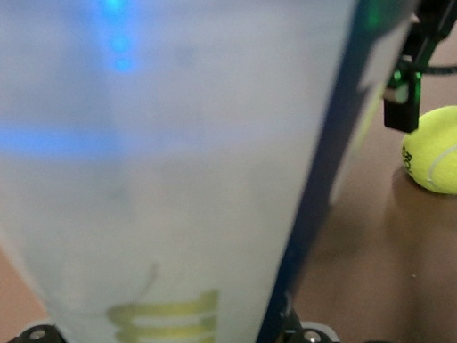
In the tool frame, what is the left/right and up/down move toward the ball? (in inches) right 7.3 in, up 3.0 in
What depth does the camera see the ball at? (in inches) roughly 9.8 in
